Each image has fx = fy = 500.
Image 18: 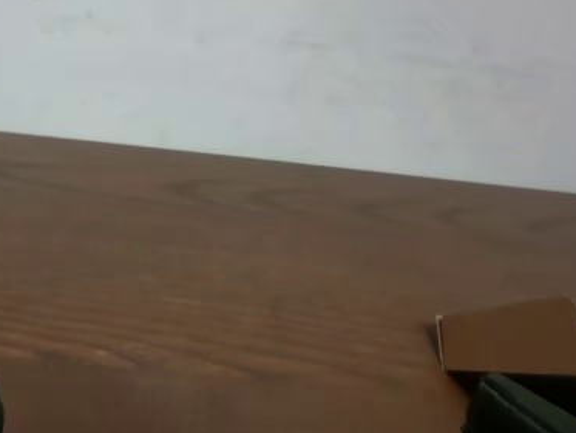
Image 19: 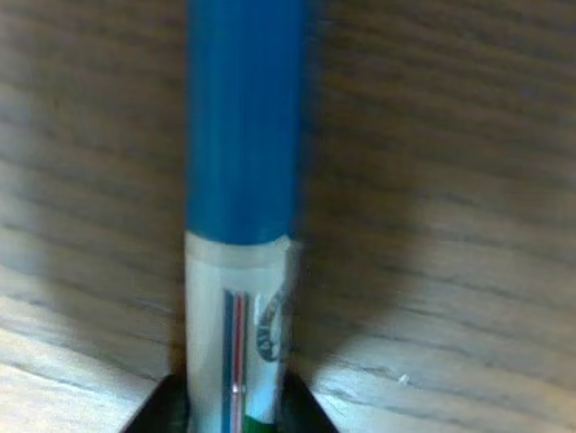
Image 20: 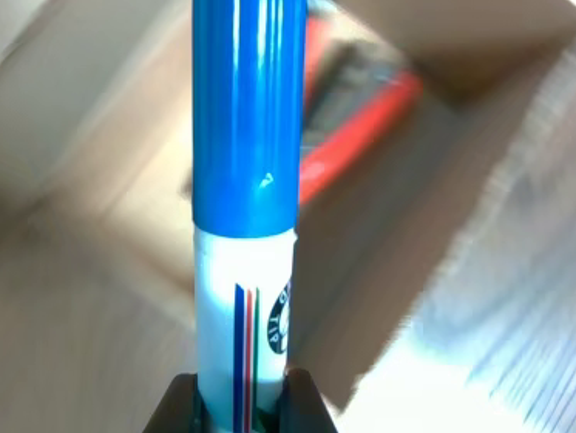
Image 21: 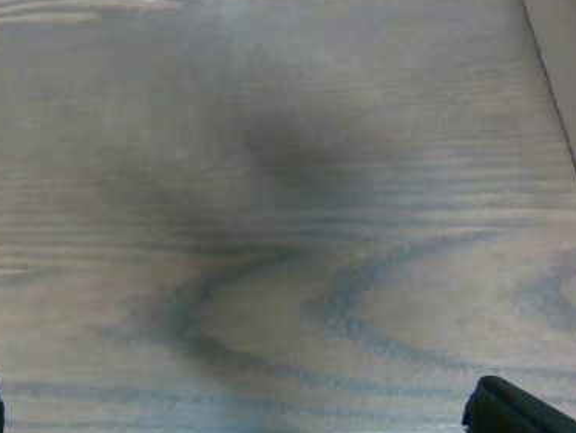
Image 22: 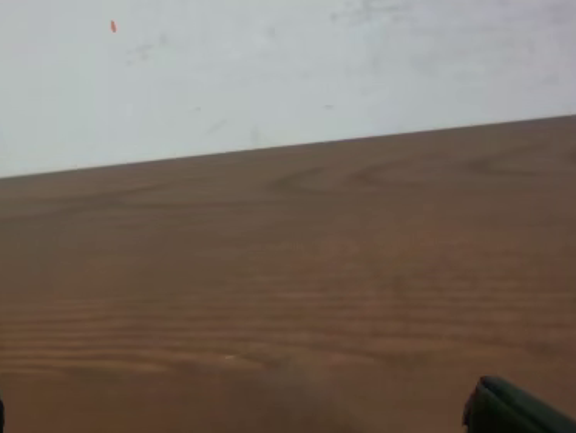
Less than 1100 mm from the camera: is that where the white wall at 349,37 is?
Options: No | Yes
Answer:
Yes
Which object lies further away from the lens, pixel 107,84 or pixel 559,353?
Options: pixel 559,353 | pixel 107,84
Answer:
pixel 107,84
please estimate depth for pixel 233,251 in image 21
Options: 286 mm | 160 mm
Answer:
286 mm
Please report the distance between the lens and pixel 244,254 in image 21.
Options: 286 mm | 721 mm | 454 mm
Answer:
286 mm
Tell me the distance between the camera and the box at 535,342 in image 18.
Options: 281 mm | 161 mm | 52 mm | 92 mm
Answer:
281 mm
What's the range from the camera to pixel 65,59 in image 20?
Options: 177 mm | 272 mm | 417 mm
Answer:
272 mm
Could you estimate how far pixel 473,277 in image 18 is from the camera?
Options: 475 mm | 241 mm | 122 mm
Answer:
475 mm
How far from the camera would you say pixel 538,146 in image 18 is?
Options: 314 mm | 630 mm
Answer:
630 mm
